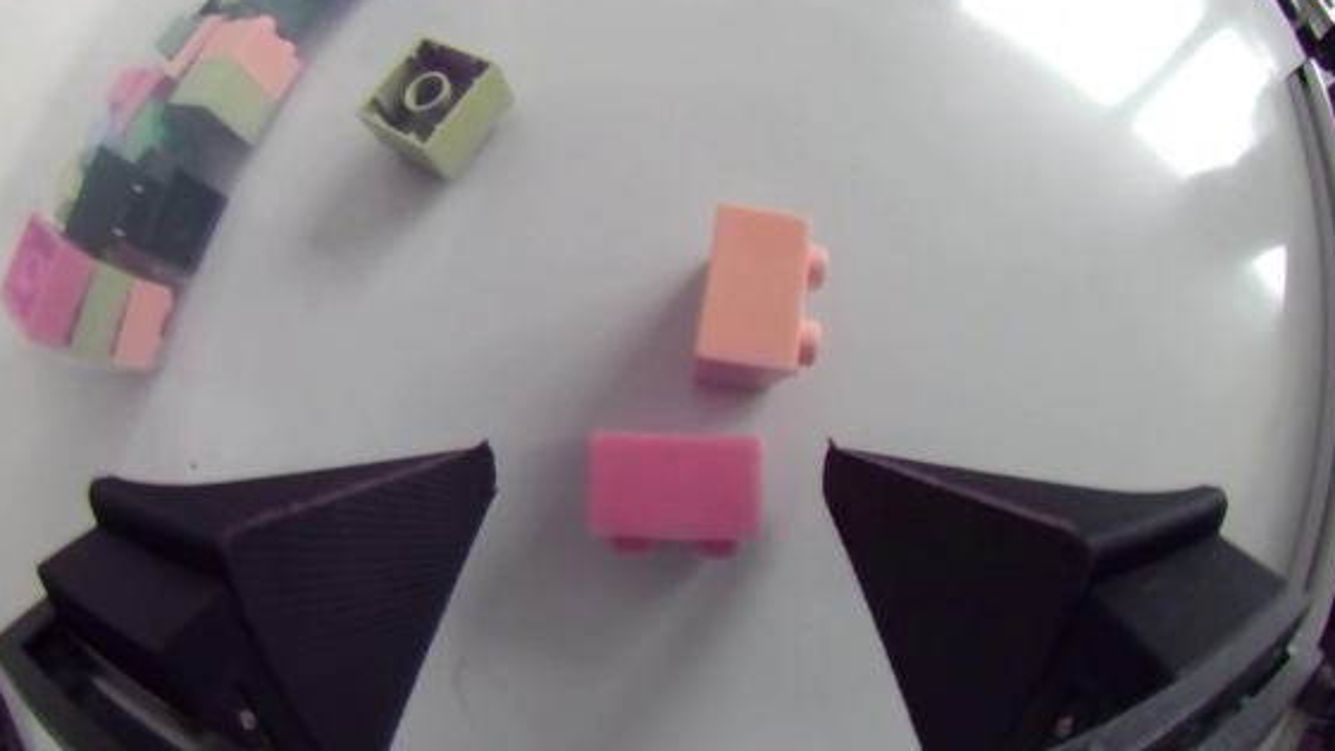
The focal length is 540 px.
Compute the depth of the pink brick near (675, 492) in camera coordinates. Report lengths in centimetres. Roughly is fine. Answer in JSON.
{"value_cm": 9}
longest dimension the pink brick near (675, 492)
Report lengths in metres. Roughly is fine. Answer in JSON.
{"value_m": 0.03}
